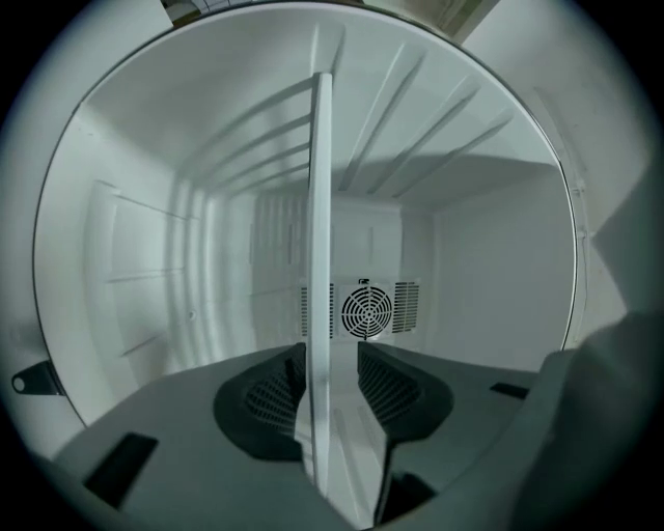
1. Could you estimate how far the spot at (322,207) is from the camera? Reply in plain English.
6.6 centimetres or so.
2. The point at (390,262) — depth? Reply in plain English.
I'd say 23.8 centimetres.
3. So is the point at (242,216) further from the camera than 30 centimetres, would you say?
no
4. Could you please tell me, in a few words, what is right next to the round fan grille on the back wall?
Slatted rectangular vents
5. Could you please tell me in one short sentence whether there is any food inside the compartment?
No, there is no food visible inside the compartment.
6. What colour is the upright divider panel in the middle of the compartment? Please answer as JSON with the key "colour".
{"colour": "white"}
